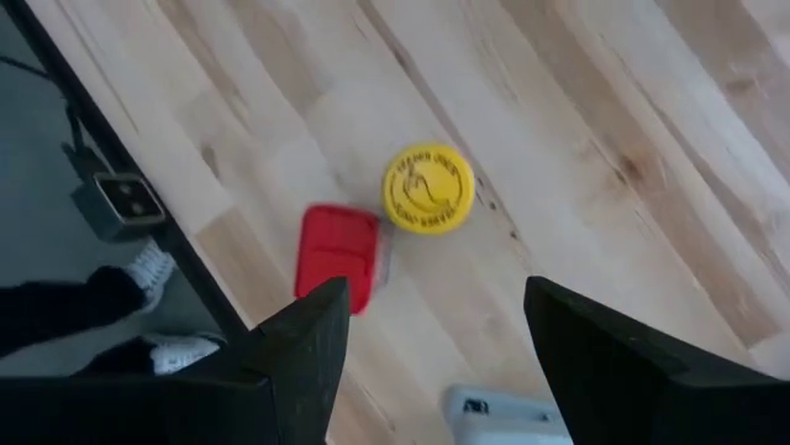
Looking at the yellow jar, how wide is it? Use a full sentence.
A grasp on the yellow jar requires a jaw opening of about 0.048 m.
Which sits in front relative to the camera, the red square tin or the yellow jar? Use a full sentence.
Of the red square tin and the yellow jar, the camera is closer to the yellow jar.
